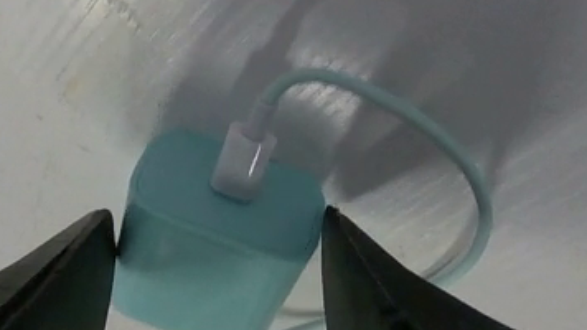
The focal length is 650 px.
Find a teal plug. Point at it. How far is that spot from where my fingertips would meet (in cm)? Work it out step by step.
Where the fingertips would meet: pixel (215, 227), depth ≈ 14.9 cm
Teal plug: pixel (210, 264), depth ≈ 13.8 cm
Ahead = object depth - fingertip depth = 13.8 - 14.9 = -1.1 cm
Right of the fingertips ≈ -0.1 cm
Down from the fingertips ≈ 0.7 cm
Total distance = sqrt(ahead^2 + right^2 + down^2) = sqrt((-1.1)^2 + (-0.1)^2 + 0.7^2) = 1.3 cm
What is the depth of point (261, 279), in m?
0.137
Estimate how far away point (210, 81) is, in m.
0.139
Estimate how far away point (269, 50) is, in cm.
13.1
